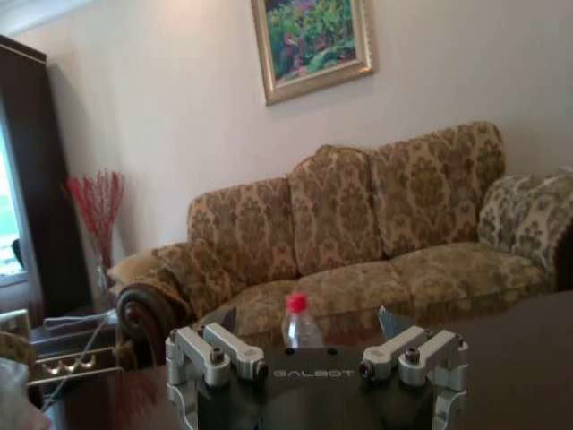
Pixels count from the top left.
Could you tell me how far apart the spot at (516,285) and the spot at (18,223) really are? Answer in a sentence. distance from the spot at (516,285) to the spot at (18,223) is roughly 3.07 m
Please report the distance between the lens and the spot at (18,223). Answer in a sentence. The image puts the spot at (18,223) at a depth of 2.15 m.
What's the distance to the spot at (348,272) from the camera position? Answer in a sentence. Relative to the camera, the spot at (348,272) sits at a depth of 1.59 m.
